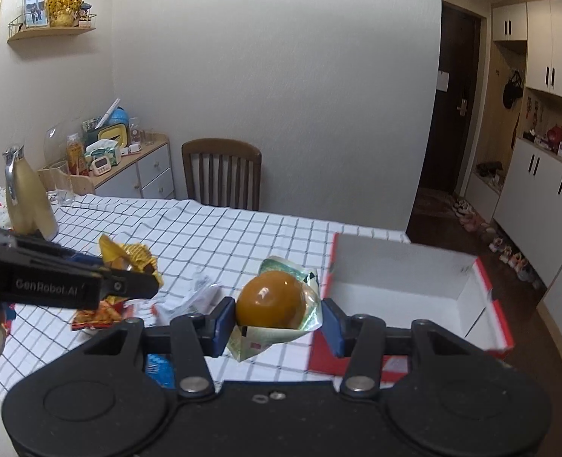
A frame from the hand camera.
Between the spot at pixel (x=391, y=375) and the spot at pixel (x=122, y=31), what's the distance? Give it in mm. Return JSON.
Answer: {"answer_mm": 1581}
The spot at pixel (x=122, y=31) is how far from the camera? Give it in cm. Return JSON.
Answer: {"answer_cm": 93.8}
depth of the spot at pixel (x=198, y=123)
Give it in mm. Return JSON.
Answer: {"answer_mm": 1172}
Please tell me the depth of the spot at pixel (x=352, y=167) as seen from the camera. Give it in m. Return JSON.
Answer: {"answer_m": 1.186}
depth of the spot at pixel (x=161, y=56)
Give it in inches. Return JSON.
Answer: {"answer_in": 39.8}
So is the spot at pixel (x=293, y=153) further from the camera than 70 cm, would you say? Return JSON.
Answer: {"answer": true}
